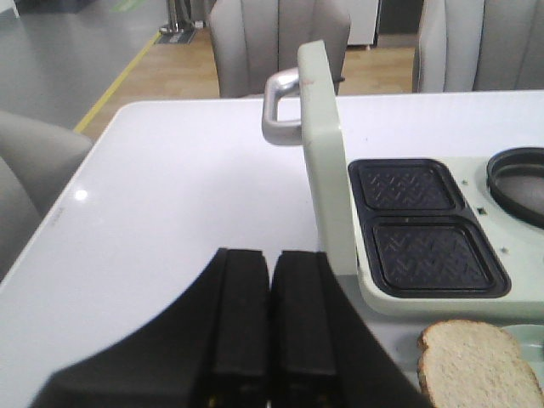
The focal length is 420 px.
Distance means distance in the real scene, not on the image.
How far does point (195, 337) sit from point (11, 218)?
734 millimetres

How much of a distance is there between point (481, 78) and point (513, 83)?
0.307ft

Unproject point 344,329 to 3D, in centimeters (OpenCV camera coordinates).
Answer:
(1.4, 2.9, 8.3)

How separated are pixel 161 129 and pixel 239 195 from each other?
27.3cm

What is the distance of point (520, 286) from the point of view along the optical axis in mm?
420

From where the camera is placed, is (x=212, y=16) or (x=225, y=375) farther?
(x=212, y=16)

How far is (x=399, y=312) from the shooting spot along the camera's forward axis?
425 millimetres

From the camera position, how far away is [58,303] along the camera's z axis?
0.492 meters

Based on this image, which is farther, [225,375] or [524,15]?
[524,15]

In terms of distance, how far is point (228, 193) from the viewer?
25.70 inches

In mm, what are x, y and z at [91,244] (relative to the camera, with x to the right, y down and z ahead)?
(-246, 80, 569)

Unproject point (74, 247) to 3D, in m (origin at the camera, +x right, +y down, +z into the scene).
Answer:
(-0.267, 0.084, 0.566)

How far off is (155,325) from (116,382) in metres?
0.017

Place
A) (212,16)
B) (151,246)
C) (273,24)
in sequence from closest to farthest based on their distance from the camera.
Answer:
(151,246) → (212,16) → (273,24)

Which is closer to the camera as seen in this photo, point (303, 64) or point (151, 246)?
point (303, 64)

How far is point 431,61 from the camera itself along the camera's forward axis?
122.5 centimetres

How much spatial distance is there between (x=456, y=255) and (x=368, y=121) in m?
0.415

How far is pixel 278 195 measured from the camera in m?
0.643

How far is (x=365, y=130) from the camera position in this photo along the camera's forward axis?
0.793 meters

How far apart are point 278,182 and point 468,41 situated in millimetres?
952

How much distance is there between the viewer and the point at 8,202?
68.2 centimetres

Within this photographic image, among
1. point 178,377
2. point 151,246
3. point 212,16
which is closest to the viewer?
point 178,377

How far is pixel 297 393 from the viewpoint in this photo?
0.072 metres
